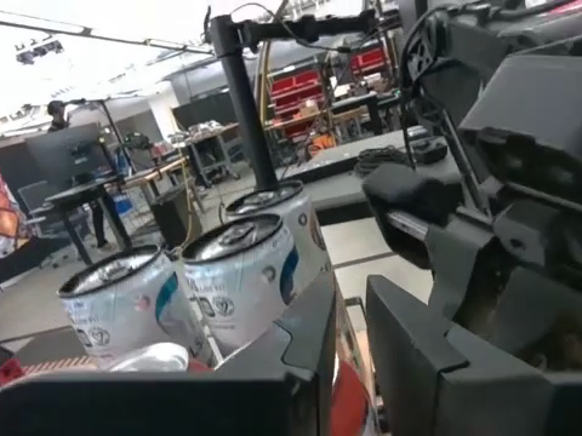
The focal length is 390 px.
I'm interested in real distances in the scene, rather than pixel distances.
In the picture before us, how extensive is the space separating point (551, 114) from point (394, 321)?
0.086 meters

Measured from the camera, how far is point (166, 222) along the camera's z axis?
4070 millimetres

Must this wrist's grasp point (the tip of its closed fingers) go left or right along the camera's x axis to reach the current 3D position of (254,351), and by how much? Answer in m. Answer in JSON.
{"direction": "left", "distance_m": 0.023}

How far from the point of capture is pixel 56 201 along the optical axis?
3.333 meters

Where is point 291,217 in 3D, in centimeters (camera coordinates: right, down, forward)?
(0.1, 0.0, 21.2)

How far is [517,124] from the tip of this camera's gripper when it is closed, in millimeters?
74

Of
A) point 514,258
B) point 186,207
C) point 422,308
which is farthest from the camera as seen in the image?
point 186,207

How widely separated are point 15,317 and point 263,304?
14.353ft

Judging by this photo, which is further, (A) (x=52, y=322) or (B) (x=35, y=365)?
(A) (x=52, y=322)

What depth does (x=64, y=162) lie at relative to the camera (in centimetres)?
340.7

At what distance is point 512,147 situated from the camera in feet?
0.407

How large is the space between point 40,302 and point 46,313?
1.360 ft

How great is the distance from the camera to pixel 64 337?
298.9 cm

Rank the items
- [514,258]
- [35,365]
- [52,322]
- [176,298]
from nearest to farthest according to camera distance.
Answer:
[514,258] → [176,298] → [35,365] → [52,322]

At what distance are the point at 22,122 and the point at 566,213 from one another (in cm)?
522.7

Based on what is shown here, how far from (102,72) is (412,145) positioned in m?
4.618

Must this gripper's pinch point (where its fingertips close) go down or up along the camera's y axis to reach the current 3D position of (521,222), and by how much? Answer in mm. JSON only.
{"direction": "up", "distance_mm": 19}

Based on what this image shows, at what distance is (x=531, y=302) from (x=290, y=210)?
123 mm

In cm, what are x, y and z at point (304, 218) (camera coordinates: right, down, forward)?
(0.8, 0.0, 22.1)

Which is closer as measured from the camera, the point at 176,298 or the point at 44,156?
the point at 176,298

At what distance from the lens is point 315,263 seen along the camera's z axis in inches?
8.55

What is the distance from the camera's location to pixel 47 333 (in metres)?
3.132

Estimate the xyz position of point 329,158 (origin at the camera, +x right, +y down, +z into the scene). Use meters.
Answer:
(0.106, -0.164, 1.074)

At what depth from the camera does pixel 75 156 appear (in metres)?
3.445

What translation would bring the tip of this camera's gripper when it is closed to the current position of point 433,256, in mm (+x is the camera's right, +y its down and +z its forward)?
(46, -3, 62)

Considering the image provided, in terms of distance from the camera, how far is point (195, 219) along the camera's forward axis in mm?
4363

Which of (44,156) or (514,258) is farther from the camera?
(44,156)
